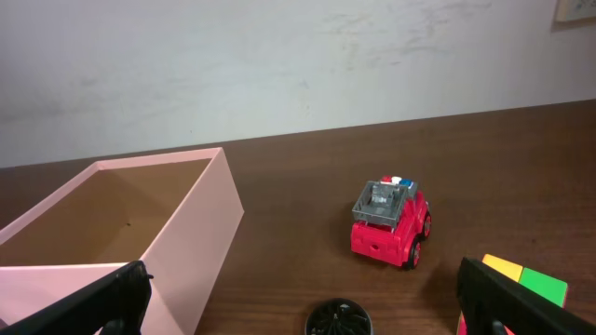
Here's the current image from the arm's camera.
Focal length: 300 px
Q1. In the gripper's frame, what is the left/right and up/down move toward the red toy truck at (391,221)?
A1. right by 8 cm / down by 7 cm

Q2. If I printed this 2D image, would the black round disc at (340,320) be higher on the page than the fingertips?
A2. no

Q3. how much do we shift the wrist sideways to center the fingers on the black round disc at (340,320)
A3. right by 3 cm

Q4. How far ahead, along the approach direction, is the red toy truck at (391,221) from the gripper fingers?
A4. 14 cm

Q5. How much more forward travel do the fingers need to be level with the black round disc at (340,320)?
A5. 9 cm

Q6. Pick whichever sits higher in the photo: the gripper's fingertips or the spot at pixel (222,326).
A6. the gripper's fingertips

